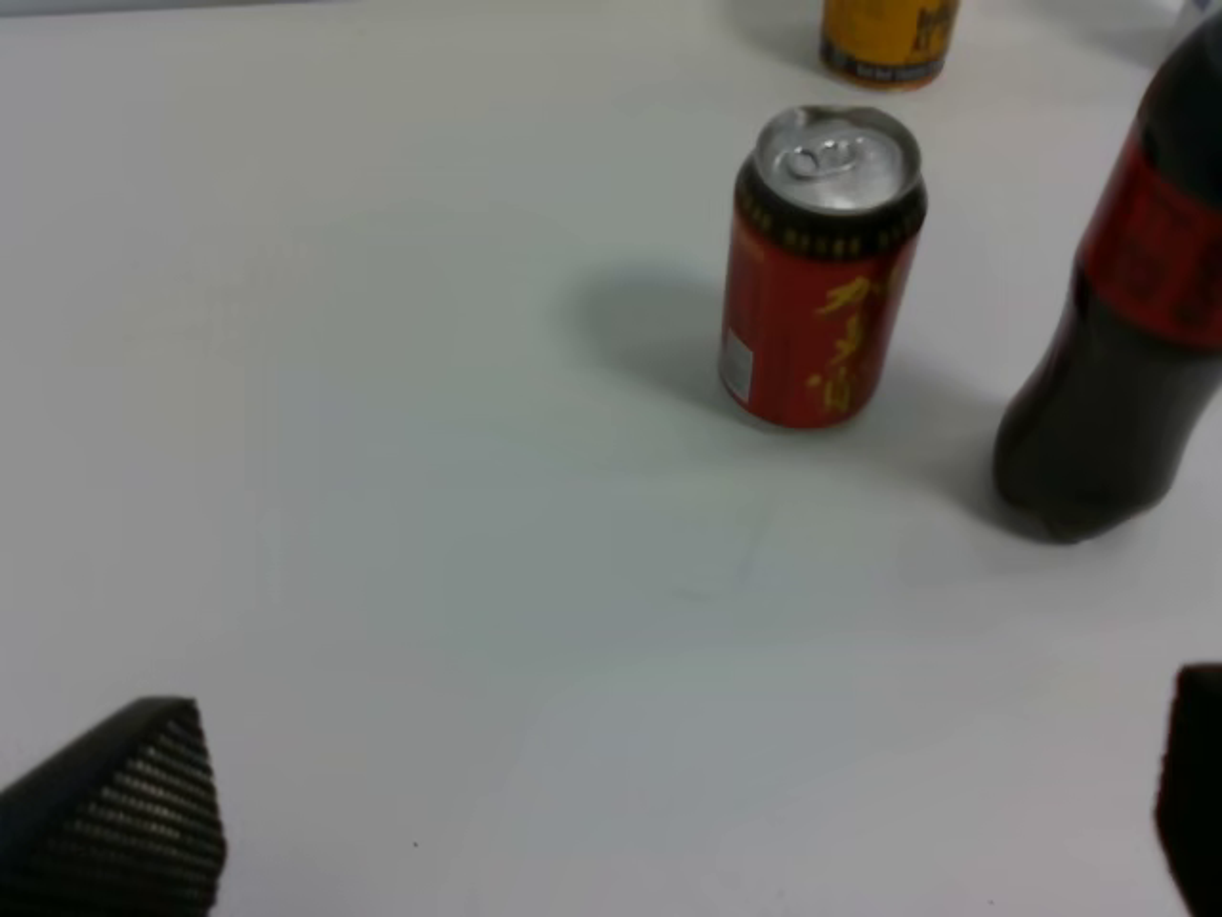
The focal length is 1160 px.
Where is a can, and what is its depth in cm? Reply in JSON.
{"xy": [827, 270], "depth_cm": 38.6}
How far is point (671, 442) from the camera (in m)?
0.45
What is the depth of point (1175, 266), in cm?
32.0
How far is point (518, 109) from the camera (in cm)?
59.6
